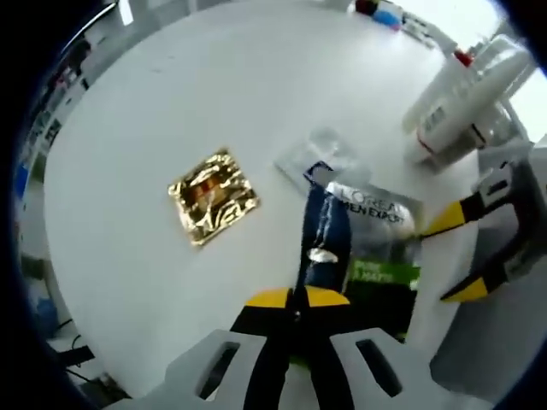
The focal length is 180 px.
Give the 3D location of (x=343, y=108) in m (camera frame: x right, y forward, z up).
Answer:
(0.057, 0.169, 0.110)

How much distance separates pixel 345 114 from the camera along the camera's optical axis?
167 mm

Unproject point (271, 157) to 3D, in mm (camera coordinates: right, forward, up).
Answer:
(-16, 147, 44)

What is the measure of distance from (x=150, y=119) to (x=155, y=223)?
0.140m

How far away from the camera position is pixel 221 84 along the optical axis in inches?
6.75

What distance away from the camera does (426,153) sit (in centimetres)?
13.5

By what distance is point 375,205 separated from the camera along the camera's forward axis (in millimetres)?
139

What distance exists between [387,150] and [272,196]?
0.408 feet

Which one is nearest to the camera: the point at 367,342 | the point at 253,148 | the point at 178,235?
the point at 367,342

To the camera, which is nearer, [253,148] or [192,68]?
[253,148]

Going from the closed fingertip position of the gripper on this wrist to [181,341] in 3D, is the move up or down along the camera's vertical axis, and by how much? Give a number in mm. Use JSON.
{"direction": "down", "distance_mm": 59}

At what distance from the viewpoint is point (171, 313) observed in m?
0.108

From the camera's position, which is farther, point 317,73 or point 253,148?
point 317,73

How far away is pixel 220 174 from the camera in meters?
0.141

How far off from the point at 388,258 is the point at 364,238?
0.028m

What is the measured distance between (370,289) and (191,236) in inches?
5.73

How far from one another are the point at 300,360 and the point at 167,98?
321 millimetres

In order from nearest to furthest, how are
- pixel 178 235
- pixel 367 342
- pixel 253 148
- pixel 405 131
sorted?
pixel 367 342 < pixel 178 235 < pixel 253 148 < pixel 405 131

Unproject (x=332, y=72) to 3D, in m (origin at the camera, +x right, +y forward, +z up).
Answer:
(0.058, 0.190, 0.189)

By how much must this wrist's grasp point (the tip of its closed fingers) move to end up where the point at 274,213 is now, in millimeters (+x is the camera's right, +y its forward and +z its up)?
(-9, 11, 48)

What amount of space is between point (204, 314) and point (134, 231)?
100 millimetres

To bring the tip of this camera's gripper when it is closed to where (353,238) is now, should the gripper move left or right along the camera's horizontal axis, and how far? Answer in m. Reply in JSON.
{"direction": "right", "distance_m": 0.050}

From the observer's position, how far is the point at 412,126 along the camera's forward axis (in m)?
0.162

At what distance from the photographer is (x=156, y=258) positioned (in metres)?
0.119

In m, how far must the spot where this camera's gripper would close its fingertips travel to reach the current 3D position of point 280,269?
0.009

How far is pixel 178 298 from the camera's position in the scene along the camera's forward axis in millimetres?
112

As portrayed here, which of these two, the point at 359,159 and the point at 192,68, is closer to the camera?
the point at 359,159
